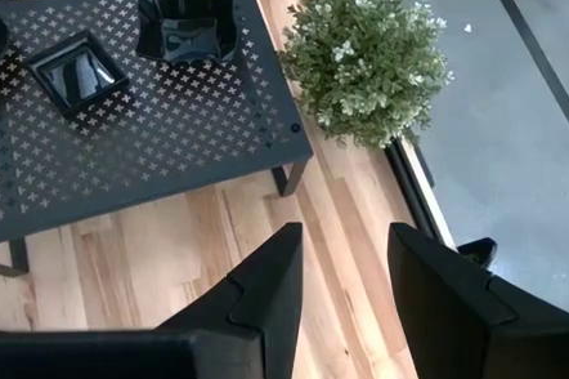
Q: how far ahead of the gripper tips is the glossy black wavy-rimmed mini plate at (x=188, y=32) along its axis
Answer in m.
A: Roughly 0.337 m.
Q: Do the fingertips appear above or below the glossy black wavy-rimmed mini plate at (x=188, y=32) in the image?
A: The fingertips appear below the glossy black wavy-rimmed mini plate at (x=188, y=32) in the image.
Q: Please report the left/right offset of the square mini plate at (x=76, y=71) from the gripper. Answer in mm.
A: Probably 220 mm to the left.
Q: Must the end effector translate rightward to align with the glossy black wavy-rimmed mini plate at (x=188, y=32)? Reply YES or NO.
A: NO
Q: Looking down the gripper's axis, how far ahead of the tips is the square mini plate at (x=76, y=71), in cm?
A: 27.8 cm forward.
